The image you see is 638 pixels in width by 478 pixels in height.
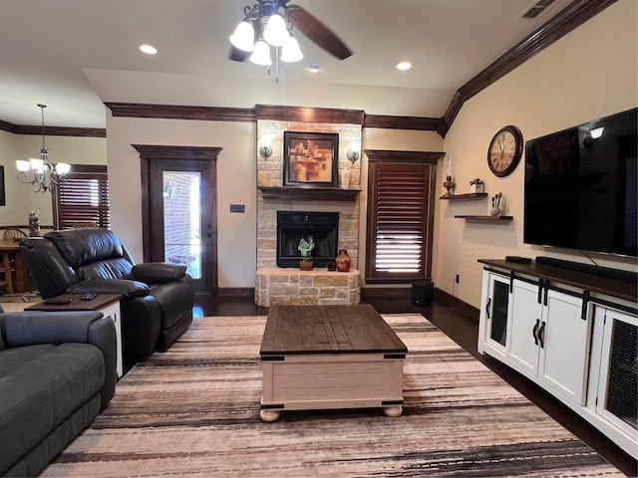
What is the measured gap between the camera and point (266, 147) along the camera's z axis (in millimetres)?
4352

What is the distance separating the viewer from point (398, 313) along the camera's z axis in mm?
4012

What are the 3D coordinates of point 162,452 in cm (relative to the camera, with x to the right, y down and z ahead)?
(-80, 110, 161)

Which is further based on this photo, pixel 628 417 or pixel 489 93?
pixel 489 93

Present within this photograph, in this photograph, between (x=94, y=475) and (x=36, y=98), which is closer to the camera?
(x=94, y=475)

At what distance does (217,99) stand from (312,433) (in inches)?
164

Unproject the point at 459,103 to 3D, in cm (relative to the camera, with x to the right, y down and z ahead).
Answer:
(192, -186, 427)

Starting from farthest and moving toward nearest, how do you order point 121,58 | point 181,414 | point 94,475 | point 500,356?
point 121,58, point 500,356, point 181,414, point 94,475

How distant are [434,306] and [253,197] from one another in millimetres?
3020

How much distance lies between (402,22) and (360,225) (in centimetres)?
267

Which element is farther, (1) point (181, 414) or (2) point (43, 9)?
(2) point (43, 9)

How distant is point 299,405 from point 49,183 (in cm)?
647

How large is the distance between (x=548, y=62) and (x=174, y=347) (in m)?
4.29

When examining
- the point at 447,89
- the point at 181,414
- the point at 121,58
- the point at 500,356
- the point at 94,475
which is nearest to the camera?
the point at 94,475

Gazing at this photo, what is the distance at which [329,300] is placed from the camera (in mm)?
4262

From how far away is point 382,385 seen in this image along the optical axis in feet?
6.32

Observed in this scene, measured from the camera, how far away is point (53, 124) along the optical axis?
607cm

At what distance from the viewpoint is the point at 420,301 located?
171 inches

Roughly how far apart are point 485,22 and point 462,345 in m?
2.97

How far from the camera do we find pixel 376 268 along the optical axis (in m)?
4.88

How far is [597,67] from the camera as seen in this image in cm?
236

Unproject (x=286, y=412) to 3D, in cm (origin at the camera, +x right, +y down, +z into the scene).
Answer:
(-20, 109, 195)

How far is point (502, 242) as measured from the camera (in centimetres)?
340
